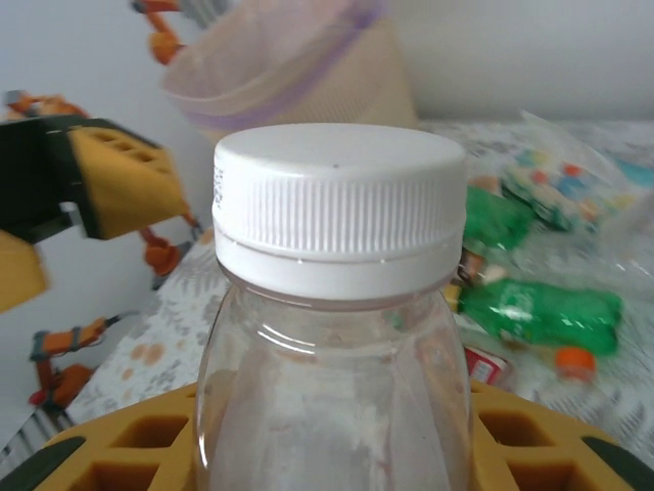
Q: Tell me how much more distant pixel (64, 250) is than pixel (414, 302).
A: 62.4 centimetres.
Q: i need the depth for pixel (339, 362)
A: 6.1 centimetres.
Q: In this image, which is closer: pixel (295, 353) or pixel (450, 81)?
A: Pixel (295, 353).
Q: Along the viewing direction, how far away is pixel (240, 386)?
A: 6.5 centimetres.
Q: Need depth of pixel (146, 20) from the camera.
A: 71.4 centimetres.
